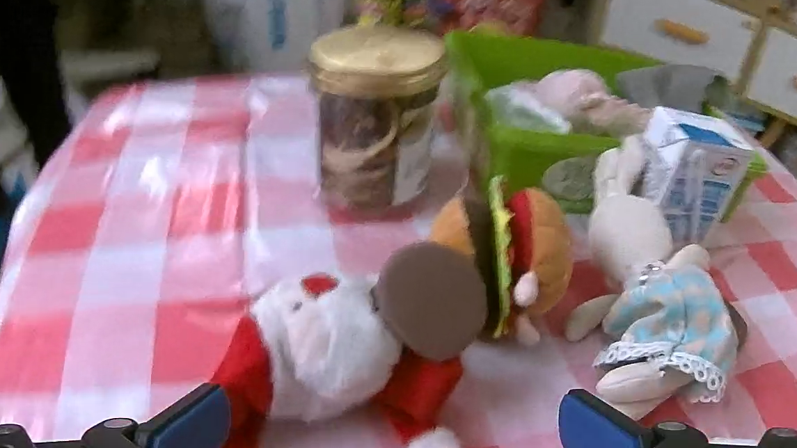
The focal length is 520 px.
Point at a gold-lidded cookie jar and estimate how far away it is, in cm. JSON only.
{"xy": [377, 78], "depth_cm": 27.1}
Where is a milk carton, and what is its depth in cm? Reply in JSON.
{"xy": [698, 157], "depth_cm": 26.4}
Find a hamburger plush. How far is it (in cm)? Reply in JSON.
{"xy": [516, 239], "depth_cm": 23.7}
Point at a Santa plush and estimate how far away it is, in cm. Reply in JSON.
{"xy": [319, 349], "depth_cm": 20.3}
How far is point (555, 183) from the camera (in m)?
0.340
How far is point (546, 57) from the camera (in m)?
0.464
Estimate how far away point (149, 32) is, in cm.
115.7
